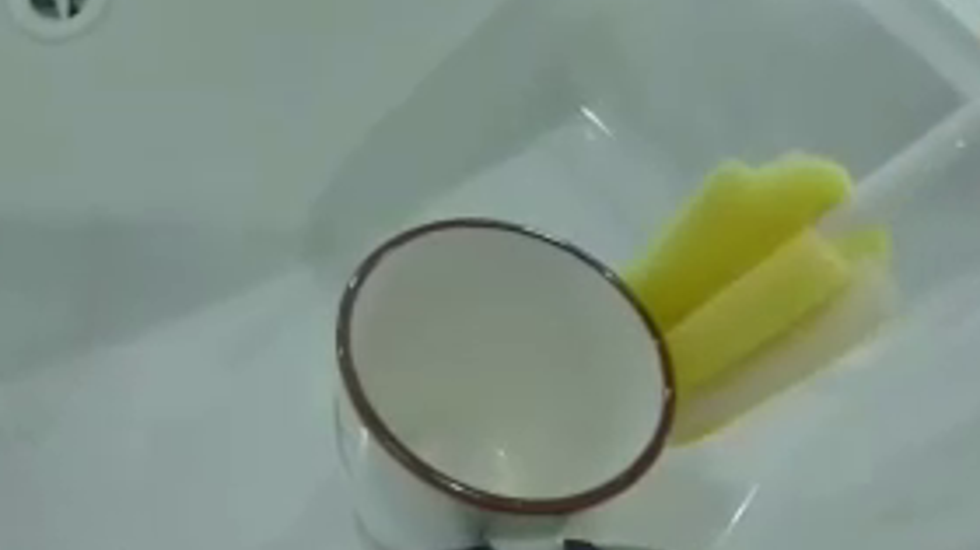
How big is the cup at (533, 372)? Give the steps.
Physical span: about 7.7 cm
Edge pixels: (337, 398), (663, 355)
Apparent span = sqrt((663 - 337)^2 + (398 - 355)^2) = 329 px
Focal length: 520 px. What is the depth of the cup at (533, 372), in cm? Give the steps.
Depth = focal length * physical span / apparent span = 520 * 7.7 / 329 = 12.2 cm
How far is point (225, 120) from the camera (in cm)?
16.4
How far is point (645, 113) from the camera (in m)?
0.293
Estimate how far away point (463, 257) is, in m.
0.129
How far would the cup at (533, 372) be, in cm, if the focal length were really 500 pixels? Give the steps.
Depth = focal length * physical span / apparent span = 500 * 7.7 / 329 = 11.7 cm
